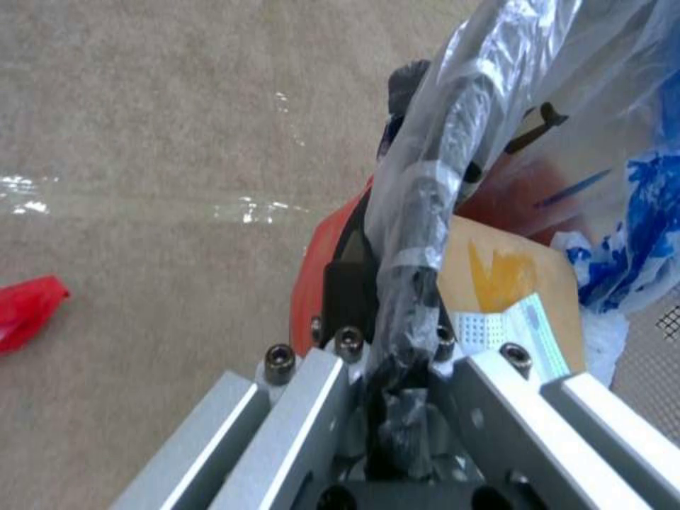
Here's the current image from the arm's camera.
which nearer point 267,176 vs point 60,440 = point 60,440
point 650,287 depth (m) = 0.18
point 575,89 observed depth (m) = 0.17
depth of point 159,311 (m) = 0.42
point 472,304 depth (from camera) (m) = 0.18
distance camera to point 146,368 (m) = 0.39
